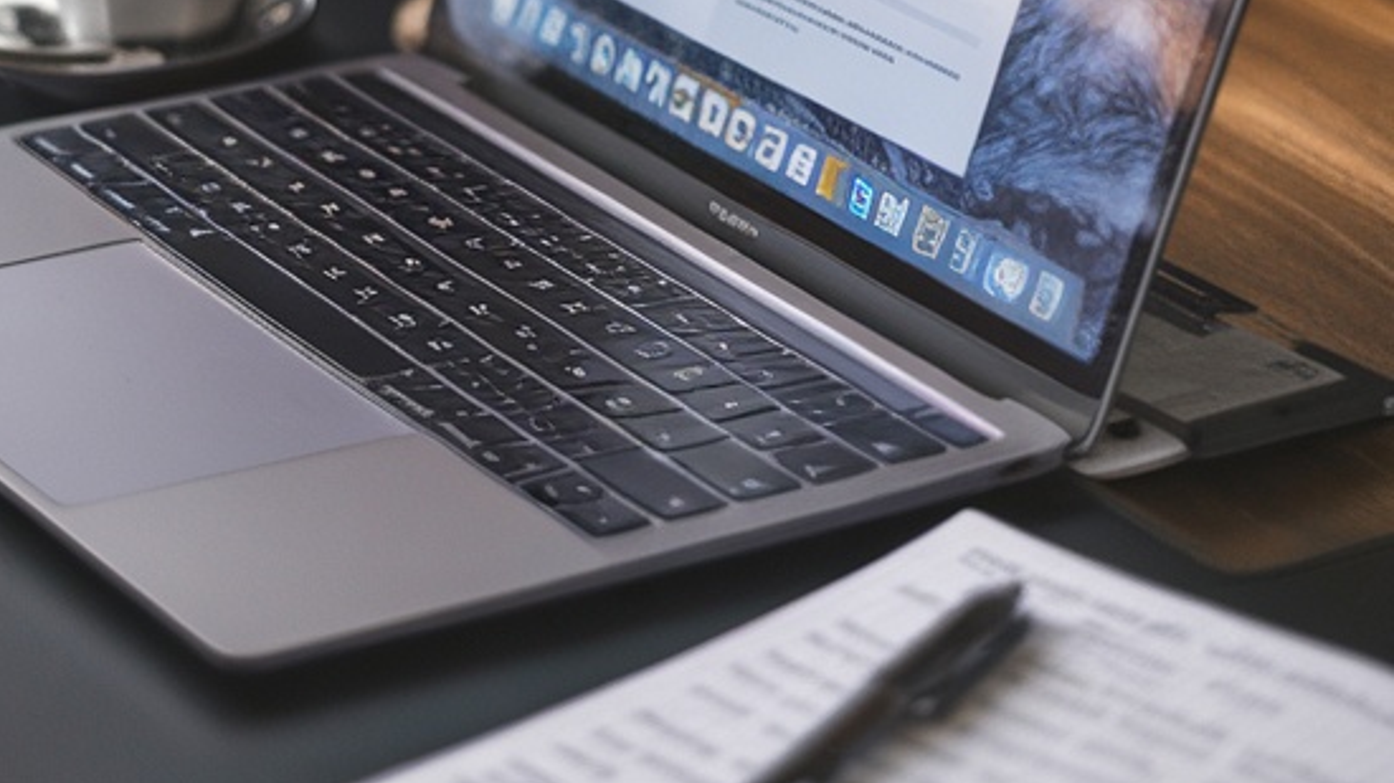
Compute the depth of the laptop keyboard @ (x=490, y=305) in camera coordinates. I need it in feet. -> The laptop keyboard @ (x=490, y=305) sits about 4 feet away.
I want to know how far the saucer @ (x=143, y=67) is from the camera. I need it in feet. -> Depth: 4 feet.
